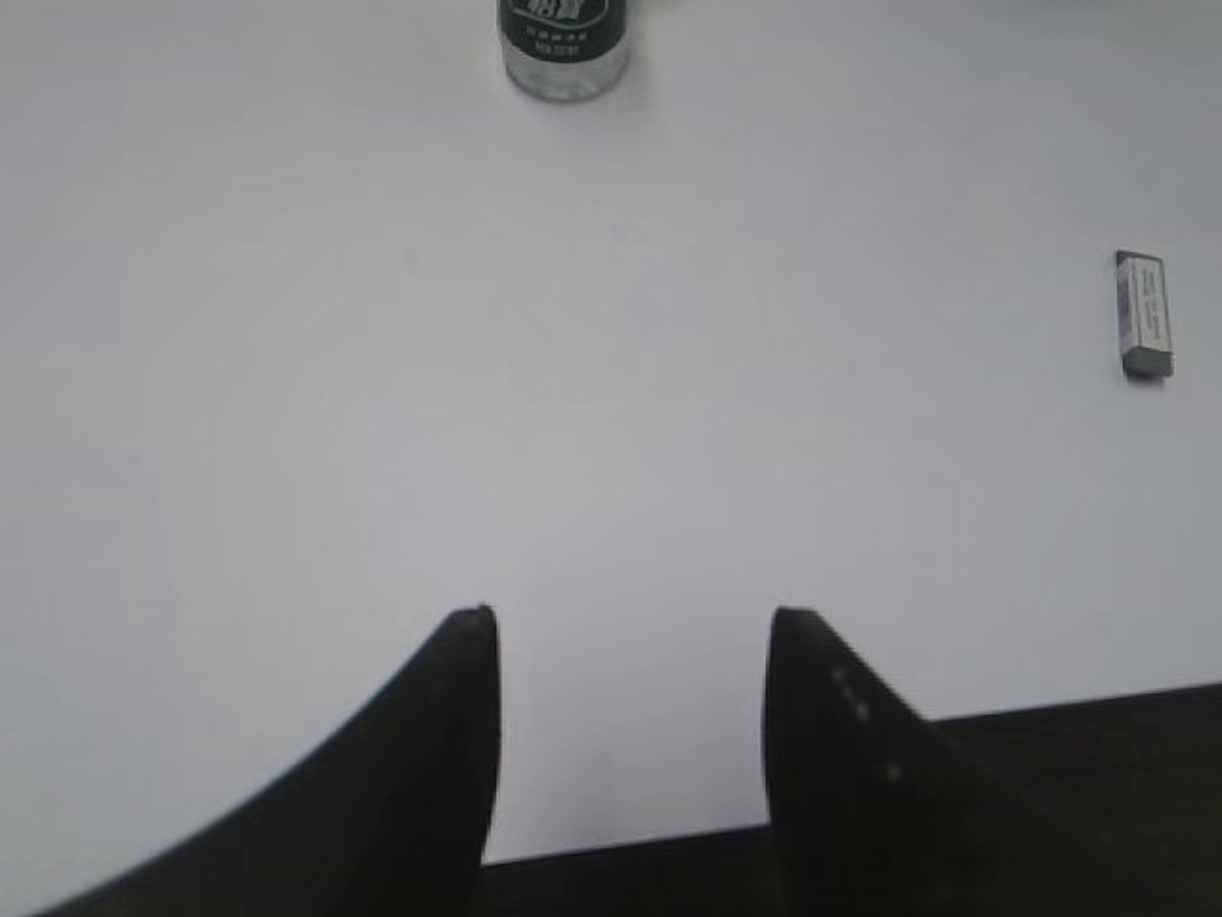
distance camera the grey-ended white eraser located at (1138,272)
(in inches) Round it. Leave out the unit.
15
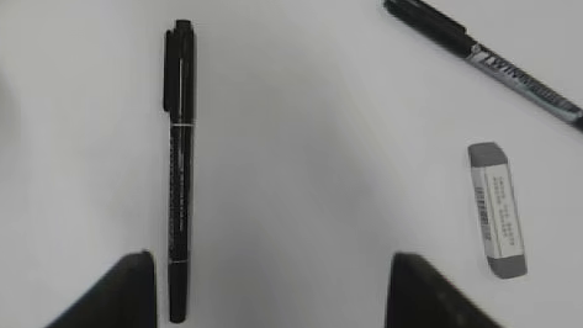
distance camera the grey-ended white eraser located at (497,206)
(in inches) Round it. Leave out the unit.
11
